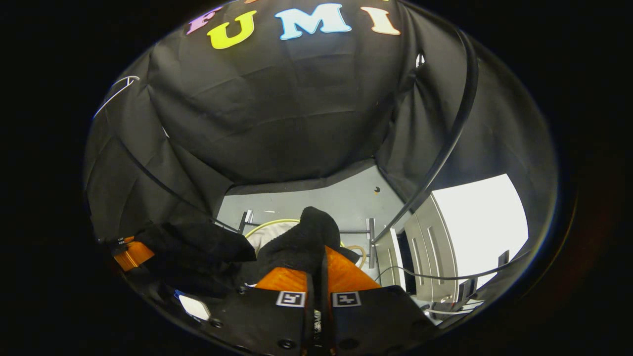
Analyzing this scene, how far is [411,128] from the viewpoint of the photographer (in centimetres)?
81.3

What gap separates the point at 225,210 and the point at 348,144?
1.12 metres

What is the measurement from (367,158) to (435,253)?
1005 mm

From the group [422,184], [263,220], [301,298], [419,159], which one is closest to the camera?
[301,298]

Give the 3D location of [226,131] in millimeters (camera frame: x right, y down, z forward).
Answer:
(-520, -323, 743)

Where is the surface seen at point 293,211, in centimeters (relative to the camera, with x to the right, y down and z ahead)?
(-18.0, 23.7, 109.5)

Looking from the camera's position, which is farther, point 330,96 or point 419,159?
point 419,159

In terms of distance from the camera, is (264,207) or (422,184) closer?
(422,184)

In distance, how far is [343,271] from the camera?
0.10m

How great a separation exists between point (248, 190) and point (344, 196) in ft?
2.40

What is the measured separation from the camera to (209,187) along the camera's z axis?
93.7 cm

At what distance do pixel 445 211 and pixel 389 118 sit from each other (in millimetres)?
825

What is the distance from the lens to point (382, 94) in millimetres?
700

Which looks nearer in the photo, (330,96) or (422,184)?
(422,184)

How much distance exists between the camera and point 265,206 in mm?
1128

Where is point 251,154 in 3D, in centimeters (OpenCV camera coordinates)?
(-40.9, -19.3, 89.5)

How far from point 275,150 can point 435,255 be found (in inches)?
37.48

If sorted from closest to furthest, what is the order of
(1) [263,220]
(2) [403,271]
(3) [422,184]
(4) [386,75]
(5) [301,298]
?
1. (5) [301,298]
2. (3) [422,184]
3. (2) [403,271]
4. (4) [386,75]
5. (1) [263,220]

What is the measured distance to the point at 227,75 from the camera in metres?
0.50

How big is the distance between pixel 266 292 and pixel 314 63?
829mm

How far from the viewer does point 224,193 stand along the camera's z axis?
104.8cm

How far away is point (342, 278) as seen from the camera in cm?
8.6

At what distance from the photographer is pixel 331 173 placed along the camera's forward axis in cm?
117.6
